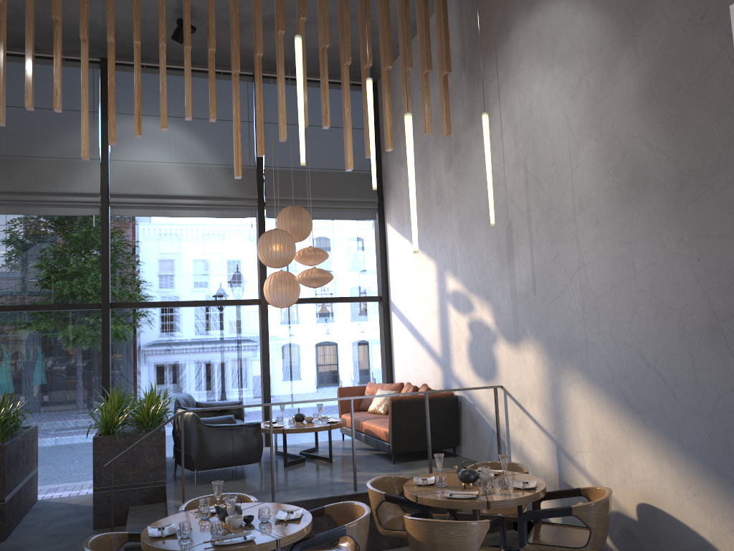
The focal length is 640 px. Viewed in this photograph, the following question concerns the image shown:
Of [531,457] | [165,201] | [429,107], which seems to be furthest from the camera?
[165,201]

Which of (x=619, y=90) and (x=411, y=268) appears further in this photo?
(x=411, y=268)

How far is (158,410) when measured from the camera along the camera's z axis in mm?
6919

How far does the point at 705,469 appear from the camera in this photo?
4.07 m

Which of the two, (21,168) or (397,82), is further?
(397,82)

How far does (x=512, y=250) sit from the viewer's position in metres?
6.24

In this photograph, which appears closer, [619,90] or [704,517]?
[704,517]

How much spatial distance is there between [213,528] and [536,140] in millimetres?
4201

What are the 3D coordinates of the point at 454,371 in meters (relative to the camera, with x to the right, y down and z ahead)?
(1.02, 1.13, 7.48)

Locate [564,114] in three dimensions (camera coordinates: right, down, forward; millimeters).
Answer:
(1684, -1372, 5421)

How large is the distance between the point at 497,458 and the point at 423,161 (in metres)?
3.82

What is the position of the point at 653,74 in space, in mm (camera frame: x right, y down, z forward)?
(2007, -1409, 4456)

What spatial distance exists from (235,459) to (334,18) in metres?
5.33

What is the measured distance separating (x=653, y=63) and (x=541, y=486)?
10.4 ft

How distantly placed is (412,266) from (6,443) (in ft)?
16.8

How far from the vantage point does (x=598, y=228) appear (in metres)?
5.03

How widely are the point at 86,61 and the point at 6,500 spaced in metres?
4.26

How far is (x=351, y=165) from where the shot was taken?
21.7 ft

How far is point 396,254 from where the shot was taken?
362 inches

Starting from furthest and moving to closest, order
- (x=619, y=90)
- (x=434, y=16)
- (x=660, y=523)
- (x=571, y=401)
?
(x=434, y=16), (x=571, y=401), (x=619, y=90), (x=660, y=523)

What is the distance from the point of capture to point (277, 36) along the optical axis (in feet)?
21.4

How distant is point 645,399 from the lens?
15.0 ft

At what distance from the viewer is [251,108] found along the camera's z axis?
9222 mm
